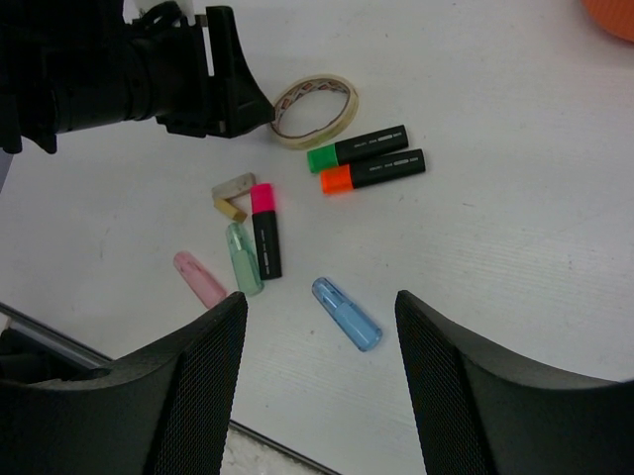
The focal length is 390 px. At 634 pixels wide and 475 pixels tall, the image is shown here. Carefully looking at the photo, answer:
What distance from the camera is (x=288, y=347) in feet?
1.306

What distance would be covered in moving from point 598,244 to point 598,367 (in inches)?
3.86

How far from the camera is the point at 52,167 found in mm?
587

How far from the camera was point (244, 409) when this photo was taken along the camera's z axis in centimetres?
40.4

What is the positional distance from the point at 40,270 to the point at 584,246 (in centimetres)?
67.1

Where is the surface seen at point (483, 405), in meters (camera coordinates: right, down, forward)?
(0.028, 0.029, 0.069)

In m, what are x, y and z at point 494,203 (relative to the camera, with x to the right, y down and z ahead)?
(0.154, -0.036, 0.352)

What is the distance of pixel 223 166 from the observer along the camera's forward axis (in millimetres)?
469

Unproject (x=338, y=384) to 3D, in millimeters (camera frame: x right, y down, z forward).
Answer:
(13, 135, 373)

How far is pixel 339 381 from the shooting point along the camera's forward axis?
374 millimetres

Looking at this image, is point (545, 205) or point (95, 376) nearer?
point (95, 376)

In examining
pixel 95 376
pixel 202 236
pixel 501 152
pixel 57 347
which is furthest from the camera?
pixel 57 347

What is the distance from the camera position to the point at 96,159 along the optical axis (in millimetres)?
554

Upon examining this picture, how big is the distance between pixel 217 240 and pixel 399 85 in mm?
264

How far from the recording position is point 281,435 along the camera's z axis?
384 mm

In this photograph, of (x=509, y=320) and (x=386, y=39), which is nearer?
(x=509, y=320)

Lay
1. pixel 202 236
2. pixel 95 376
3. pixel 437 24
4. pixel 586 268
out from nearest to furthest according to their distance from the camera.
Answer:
pixel 95 376, pixel 586 268, pixel 437 24, pixel 202 236

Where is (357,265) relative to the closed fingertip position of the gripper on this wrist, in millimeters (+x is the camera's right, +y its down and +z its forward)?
(33, 4, 238)

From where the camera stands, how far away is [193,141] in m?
0.493

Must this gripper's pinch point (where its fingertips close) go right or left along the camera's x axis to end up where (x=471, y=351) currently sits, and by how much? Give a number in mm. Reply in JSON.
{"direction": "right", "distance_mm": 34}

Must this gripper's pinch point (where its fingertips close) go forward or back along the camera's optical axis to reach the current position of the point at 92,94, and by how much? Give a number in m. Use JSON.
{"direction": "forward", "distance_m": 0.098}

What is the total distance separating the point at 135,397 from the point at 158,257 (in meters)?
0.455

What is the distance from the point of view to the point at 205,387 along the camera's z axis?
9.6 centimetres

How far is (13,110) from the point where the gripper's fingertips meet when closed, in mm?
205

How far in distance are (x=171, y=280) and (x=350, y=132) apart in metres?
0.272

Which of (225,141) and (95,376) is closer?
(95,376)

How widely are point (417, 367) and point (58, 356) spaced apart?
54.4 cm
